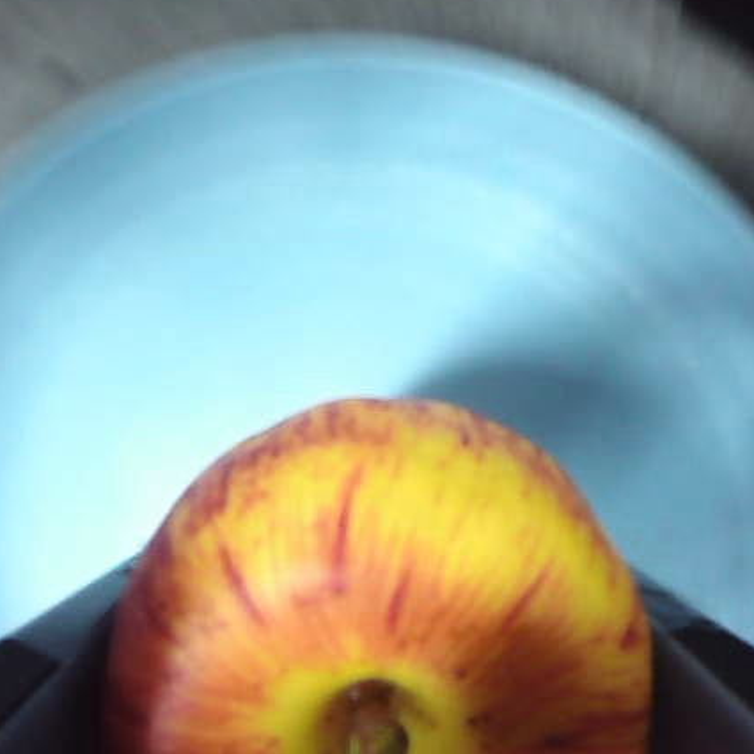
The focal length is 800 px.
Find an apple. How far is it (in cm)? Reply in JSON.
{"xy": [385, 589], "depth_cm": 8.4}
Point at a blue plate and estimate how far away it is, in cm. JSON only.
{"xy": [272, 227], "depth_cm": 17.4}
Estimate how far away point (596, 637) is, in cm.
8.8
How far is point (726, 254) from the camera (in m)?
0.148
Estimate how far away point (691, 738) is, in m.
0.096
